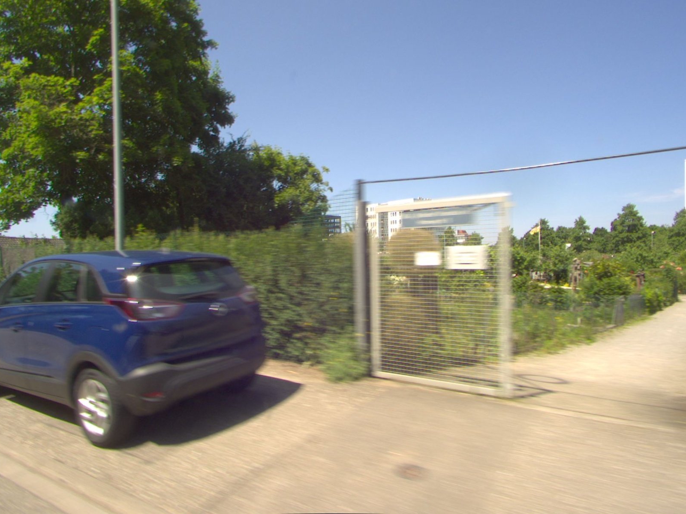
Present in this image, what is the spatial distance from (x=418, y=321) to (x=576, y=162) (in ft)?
10.7

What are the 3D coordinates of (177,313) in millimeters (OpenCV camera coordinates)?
(-1389, 454, 3480)

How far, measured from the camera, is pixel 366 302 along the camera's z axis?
5211 mm

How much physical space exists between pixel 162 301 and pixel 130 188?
15.8 m

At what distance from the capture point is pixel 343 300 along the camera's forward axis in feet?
17.9

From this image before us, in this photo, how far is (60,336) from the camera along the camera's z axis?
11.6 feet

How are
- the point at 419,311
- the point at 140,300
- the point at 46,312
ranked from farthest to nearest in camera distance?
the point at 419,311 > the point at 46,312 > the point at 140,300

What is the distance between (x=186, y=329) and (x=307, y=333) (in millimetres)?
2371

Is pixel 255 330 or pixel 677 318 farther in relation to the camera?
pixel 677 318

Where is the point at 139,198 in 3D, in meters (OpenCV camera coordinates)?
(-8.69, -2.40, 17.78)

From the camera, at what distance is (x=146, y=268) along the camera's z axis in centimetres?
355

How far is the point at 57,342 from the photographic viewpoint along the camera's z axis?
3.56m

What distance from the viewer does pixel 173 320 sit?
3.41 metres

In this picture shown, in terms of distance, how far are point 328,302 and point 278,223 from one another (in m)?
15.9

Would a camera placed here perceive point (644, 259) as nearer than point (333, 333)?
No

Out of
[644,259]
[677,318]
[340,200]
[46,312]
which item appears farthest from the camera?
[644,259]

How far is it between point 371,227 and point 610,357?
7.46 m

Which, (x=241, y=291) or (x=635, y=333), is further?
(x=635, y=333)

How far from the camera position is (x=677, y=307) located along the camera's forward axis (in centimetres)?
2755

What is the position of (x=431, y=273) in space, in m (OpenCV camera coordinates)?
(1.35, 0.24, 6.46)

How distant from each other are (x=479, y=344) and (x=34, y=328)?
299 inches

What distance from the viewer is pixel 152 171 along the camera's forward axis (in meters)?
17.5

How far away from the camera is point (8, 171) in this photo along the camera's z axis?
17903 millimetres
